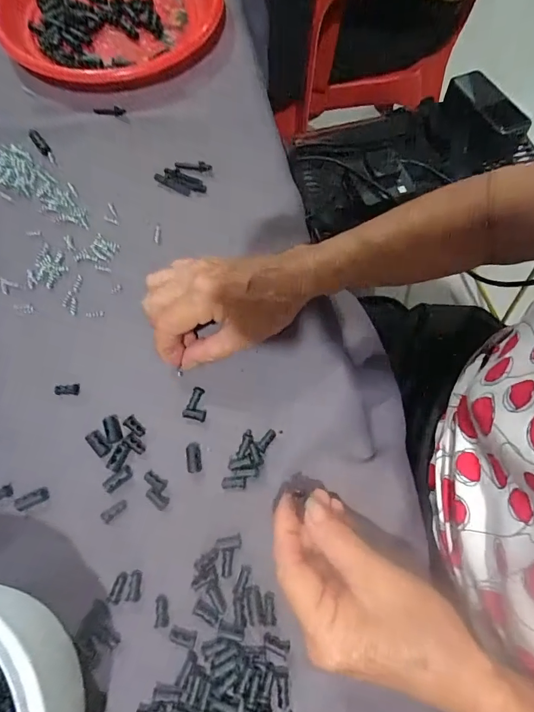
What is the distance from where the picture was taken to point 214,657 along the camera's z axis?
0.24 meters

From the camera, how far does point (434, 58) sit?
660mm

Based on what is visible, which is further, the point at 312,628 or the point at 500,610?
the point at 500,610

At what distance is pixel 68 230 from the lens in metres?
0.35

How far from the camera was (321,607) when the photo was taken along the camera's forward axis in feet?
0.65

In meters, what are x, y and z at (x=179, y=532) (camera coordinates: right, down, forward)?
(-0.058, 0.119, 0.270)

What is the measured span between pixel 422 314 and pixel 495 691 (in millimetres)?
375

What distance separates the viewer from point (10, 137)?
0.39 m

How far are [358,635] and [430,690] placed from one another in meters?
0.04

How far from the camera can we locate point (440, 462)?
32.5 centimetres

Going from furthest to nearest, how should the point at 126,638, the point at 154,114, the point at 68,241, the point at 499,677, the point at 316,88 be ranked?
1. the point at 316,88
2. the point at 154,114
3. the point at 68,241
4. the point at 126,638
5. the point at 499,677

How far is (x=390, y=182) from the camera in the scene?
0.54 m

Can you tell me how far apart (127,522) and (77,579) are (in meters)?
0.04

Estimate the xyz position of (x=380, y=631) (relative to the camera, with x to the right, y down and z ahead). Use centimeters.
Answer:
(5.6, 13.5, 19.1)

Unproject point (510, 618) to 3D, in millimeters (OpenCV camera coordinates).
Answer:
(151, 163, 239)

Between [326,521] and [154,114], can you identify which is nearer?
[326,521]

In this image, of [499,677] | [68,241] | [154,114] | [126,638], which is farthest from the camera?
[154,114]

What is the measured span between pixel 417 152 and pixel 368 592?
581mm

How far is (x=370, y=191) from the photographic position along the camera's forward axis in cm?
53.3

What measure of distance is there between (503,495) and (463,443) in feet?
0.17

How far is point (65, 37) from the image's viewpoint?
1.398 ft

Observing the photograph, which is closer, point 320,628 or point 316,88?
point 320,628

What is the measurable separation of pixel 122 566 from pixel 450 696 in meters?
0.20
